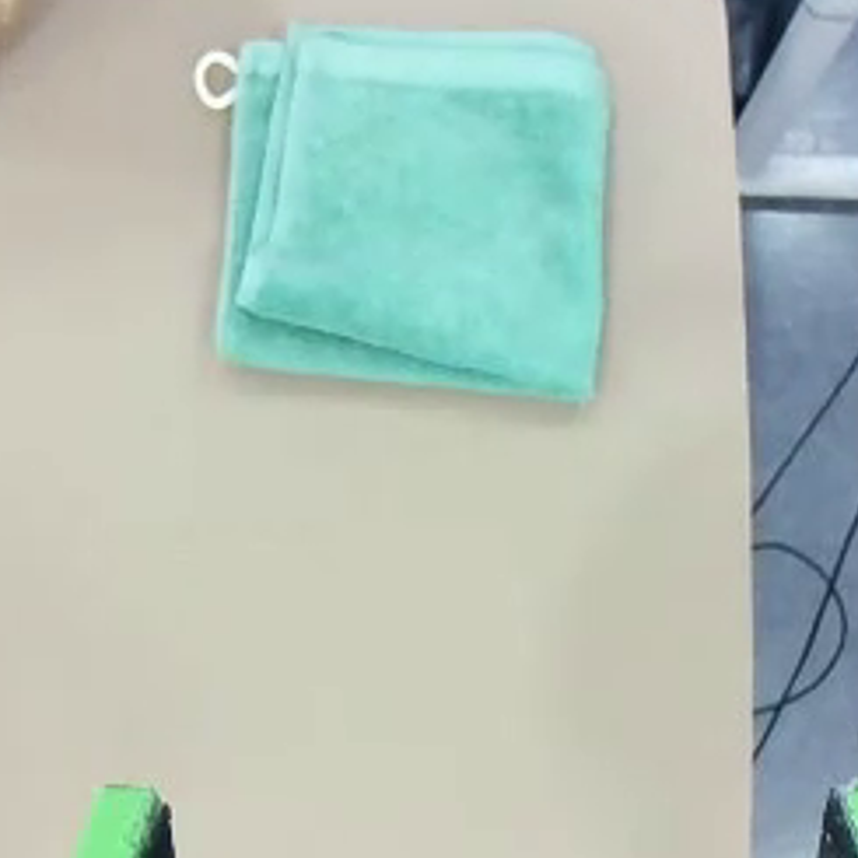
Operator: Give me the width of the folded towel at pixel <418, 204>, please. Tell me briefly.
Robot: Approximately 0.184 m.
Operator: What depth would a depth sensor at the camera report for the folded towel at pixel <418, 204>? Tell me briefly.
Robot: It's roughly 0.589 m from the lens.
